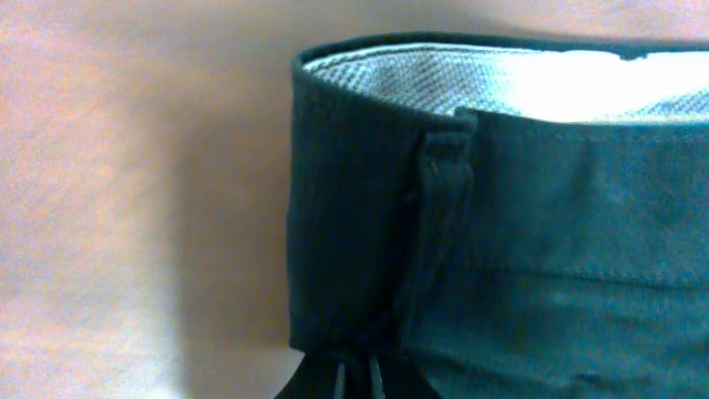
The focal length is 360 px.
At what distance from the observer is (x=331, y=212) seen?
0.329 feet

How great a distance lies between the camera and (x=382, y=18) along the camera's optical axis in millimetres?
95

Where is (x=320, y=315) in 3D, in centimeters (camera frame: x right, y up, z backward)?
(-1.0, -3.0, -9.5)

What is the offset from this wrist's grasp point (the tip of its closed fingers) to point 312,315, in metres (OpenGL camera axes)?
(-0.011, 0.003, -0.001)

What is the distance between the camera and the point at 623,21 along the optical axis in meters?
0.102

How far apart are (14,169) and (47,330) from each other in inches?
1.65

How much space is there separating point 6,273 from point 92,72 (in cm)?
5.5

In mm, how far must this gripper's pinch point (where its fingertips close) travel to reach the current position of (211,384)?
42

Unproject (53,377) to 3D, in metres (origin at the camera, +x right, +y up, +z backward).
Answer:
(-0.079, -0.046, -0.093)

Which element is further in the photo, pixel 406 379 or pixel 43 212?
pixel 43 212

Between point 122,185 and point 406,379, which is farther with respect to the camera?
point 122,185

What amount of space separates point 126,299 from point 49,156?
0.041 m

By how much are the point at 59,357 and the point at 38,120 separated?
6.1cm

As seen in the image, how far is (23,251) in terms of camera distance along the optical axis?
0.295 feet

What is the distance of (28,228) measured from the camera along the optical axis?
90 mm

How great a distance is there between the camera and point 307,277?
0.097 metres

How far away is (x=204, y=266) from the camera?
9.5 cm

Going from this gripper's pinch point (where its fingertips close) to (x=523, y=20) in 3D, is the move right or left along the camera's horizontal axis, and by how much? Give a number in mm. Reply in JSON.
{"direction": "right", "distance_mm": 47}

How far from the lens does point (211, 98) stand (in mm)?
92

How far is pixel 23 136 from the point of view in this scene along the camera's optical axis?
8.8cm

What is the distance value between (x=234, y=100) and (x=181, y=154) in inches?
0.77

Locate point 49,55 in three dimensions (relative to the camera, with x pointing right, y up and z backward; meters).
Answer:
(-0.075, 0.035, -0.087)

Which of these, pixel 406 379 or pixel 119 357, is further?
pixel 119 357
